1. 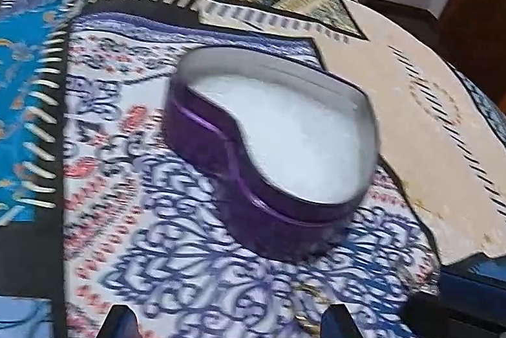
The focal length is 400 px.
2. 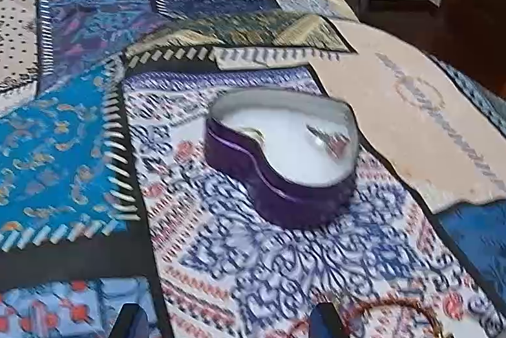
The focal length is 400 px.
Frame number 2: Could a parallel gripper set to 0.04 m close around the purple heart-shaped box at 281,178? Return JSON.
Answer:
{"result": false}
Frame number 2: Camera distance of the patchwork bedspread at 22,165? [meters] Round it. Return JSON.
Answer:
{"result_m": 0.26}
